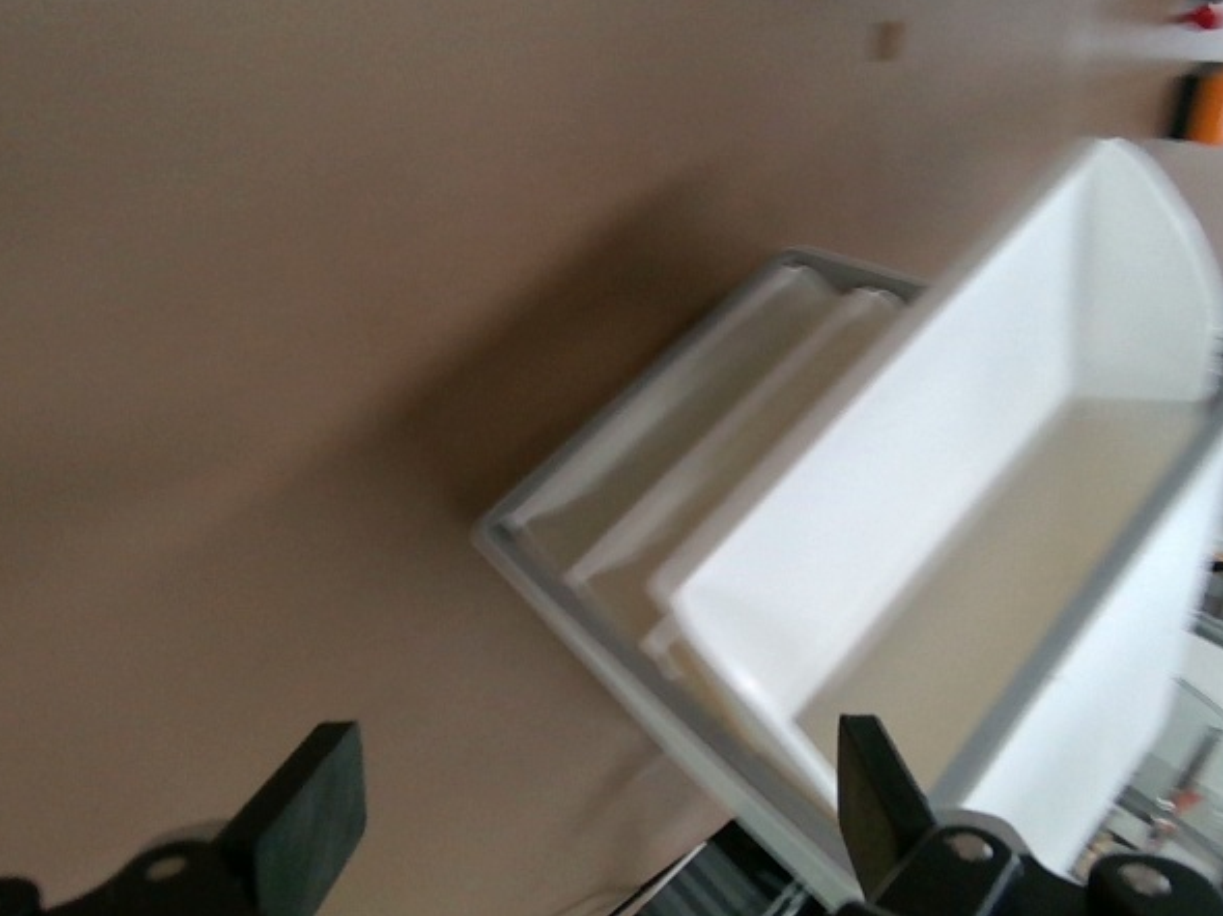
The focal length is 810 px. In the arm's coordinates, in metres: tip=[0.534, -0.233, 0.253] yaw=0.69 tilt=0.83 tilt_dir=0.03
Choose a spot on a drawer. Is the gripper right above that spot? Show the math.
Drawer: at (960, 525)
Going straight down, the gripper lands at: (220, 338)
Offset right in the picture: about 0.247 m
Offset up in the picture: about -0.105 m
Picture right, in the arm's axes = (cos(yaw), sin(yaw)) = (cos(0.69), sin(0.69)) = (0.771, 0.637)
Picture up, in the arm's axes = (-sin(yaw), cos(yaw)) = (-0.637, 0.771)
Move = offset right * picture right + offset up * picture up = 0.247 * (0.771, 0.637) + (-0.105) * (-0.637, 0.771) = (0.257, 0.076) m
Goal = tip + move = (0.534, -0.233) + (0.257, 0.076) = (0.791, -0.157) m
Distance to move = sqrt(0.257^2 + 0.076^2) = 0.268 m
Lined up (within 0.02 m)? 0.268 >= 0.02, so no
